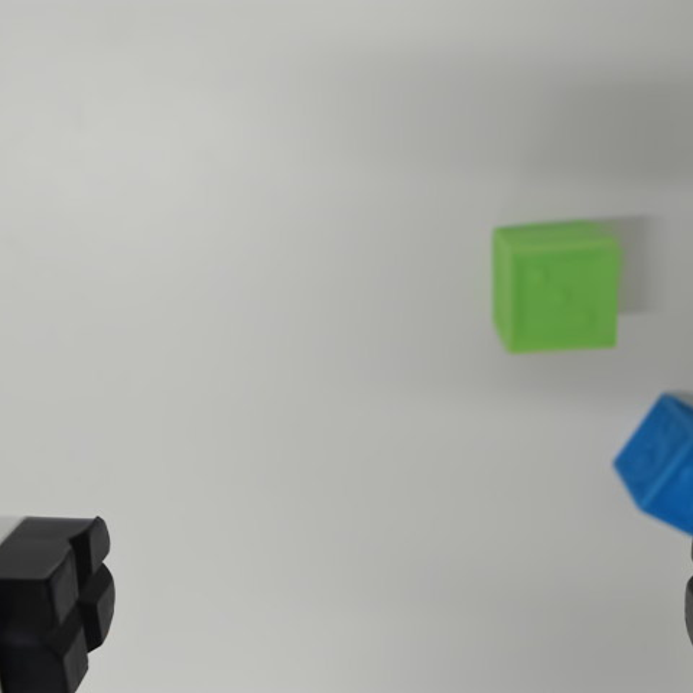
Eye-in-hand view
Can I get the width of the green cube at (x=556, y=270)?
[A] 10.5cm
[B] 6.2cm
Answer:
B
Guess how far the blue cube at (x=690, y=472) is from the lens.
[A] 106.2cm
[B] 173.8cm
[C] 39.7cm
[D] 64.9cm
Answer:
C
